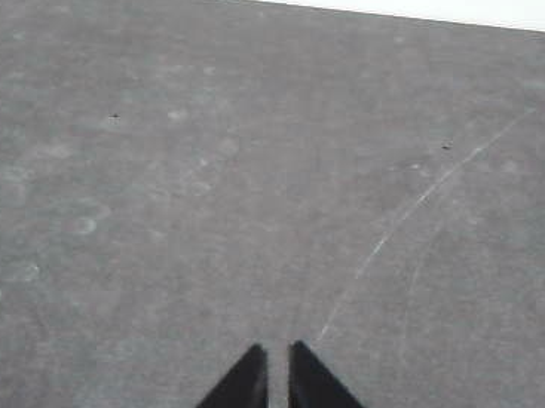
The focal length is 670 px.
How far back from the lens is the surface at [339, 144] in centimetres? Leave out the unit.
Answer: 45.6
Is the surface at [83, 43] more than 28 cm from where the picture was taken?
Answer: yes
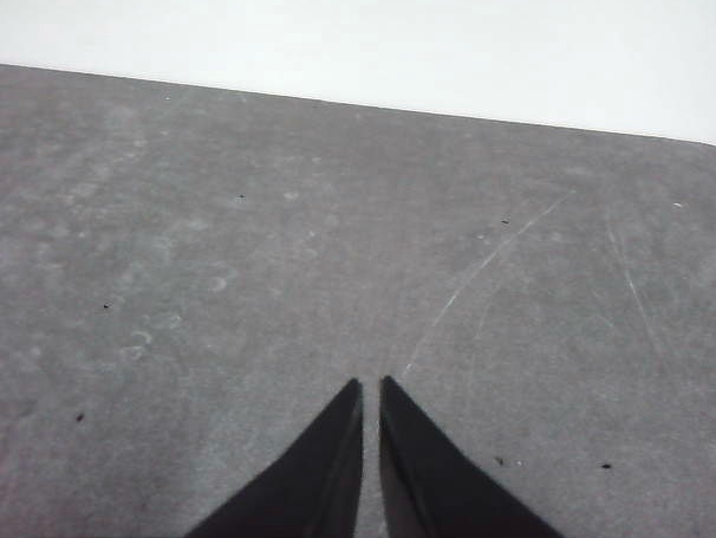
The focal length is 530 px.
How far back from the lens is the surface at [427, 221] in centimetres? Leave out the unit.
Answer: 45.2
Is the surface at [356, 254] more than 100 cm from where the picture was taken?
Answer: no
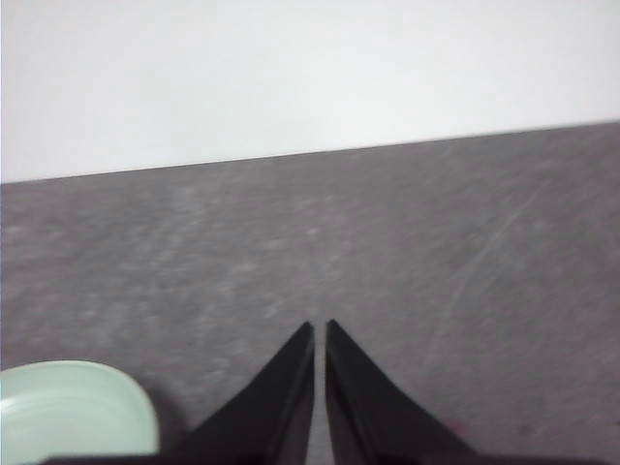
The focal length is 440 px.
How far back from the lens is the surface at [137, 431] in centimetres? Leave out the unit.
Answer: 25.0
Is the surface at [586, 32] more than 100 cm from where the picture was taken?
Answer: no
